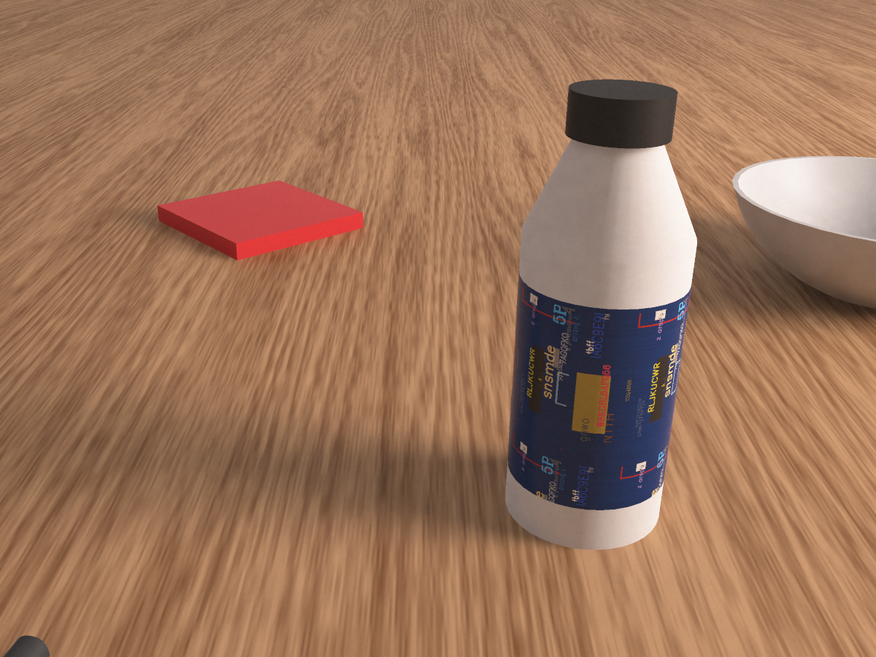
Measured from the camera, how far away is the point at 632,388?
281mm

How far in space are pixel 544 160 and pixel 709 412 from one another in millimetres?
387

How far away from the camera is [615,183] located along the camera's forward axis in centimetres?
26.4

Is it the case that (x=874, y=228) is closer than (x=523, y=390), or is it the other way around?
(x=523, y=390)

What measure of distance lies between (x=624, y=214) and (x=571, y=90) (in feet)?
0.122

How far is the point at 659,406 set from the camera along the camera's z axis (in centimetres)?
28.9

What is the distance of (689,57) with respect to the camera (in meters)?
1.214

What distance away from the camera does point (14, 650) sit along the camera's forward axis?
0.246 metres

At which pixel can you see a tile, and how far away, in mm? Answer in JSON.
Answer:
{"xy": [259, 218], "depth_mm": 564}

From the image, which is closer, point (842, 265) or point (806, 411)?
point (806, 411)

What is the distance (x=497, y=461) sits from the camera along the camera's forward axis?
34.9 centimetres

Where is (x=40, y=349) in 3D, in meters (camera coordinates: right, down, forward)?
(-0.174, 0.009, 0.424)

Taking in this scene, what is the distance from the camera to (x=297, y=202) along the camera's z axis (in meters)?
0.594

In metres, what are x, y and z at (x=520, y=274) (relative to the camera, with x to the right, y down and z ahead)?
(0.025, -0.016, 0.291)

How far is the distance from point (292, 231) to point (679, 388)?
0.246 meters

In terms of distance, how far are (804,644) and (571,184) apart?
0.143 m

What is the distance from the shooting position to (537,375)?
28.9 centimetres

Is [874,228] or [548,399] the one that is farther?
[874,228]
